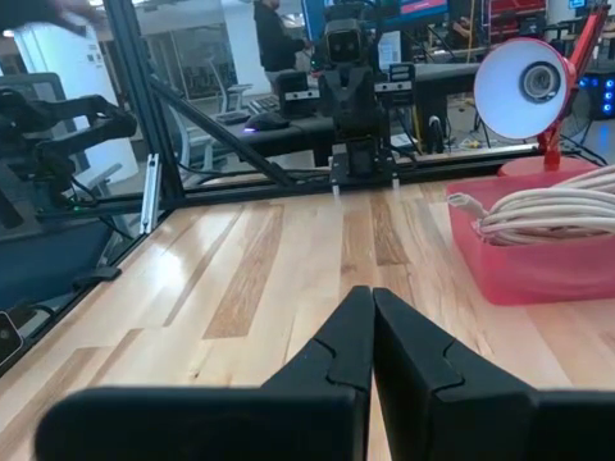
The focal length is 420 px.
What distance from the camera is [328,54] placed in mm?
554

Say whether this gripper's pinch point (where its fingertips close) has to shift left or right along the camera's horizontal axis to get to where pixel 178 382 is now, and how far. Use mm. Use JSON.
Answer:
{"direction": "left", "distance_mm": 128}

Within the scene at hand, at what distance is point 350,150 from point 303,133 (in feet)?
1.04

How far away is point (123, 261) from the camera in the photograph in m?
0.62

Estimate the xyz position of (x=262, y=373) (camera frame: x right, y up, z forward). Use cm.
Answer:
(-3.9, -12.2, 35.9)

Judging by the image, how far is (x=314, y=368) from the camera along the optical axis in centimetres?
6.4

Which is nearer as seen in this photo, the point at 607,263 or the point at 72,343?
the point at 607,263

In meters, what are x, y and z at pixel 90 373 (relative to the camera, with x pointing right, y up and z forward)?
(-0.201, -0.133, 0.396)

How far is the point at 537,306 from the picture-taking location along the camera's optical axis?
1.232 ft

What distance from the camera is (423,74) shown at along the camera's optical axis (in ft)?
3.54

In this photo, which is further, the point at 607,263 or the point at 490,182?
the point at 490,182

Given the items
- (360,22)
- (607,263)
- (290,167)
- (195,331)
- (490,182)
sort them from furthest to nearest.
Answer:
(290,167), (360,22), (490,182), (195,331), (607,263)

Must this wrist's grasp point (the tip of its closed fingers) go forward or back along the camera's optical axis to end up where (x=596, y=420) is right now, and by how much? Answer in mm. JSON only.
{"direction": "back", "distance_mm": 74}

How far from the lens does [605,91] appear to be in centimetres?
429.9

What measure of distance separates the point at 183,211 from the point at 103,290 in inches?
10.57

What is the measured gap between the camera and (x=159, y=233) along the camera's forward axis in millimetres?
701

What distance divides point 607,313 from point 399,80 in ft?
1.28

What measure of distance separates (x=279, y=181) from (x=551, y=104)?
452mm

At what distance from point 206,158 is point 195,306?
1.537 feet

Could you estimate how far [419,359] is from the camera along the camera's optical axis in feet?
0.22

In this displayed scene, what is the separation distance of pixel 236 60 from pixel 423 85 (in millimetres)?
3487

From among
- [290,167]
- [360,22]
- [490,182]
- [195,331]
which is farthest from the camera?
[290,167]

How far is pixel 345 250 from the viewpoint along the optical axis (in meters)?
0.54

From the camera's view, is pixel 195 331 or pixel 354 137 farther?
pixel 354 137

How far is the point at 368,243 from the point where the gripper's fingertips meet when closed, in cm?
44.5

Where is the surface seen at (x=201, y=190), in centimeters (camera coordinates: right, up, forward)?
(-20.8, 8.0, 84.0)

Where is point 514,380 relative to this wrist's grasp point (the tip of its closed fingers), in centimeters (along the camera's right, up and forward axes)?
(1.3, -0.3, -4.9)
